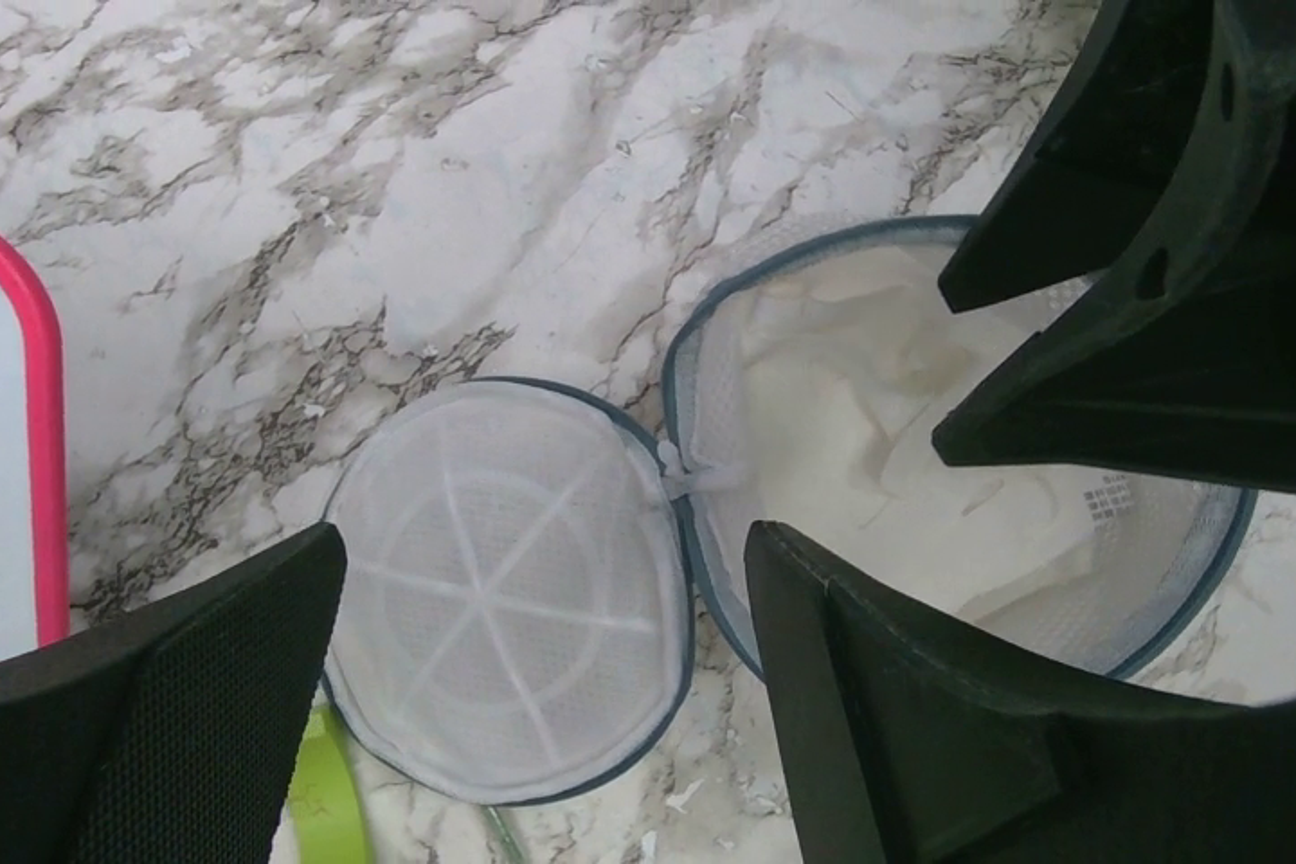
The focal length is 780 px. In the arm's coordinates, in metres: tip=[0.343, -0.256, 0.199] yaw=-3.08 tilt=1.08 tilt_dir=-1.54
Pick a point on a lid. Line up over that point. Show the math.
Lid: at (508, 665)
Going straight down, the gripper lands at: (529, 567)
Gap right in the image ≈ -0.007 m
Gap up in the image ≈ -0.035 m
Image right, in the arm's axes = (cos(yaw), sin(yaw)) = (cos(-3.08), sin(-3.08)) = (-0.998, -0.062)
Image up, in the arm's axes = (-sin(yaw), cos(yaw)) = (0.062, -0.998)
Move = gap right × image right + gap up × image up = -0.007 × (-0.998, -0.062) + (-0.035) × (0.062, -0.998) = (0.005, 0.035) m
Target = tip + move = (0.343, -0.256) + (0.005, 0.035) = (0.348, -0.221) m
Length of the move = √(0.005² + 0.035²) = 0.035 m
Lined up before the move (within 0.02 m)? 0.035 ≥ 0.02, so no
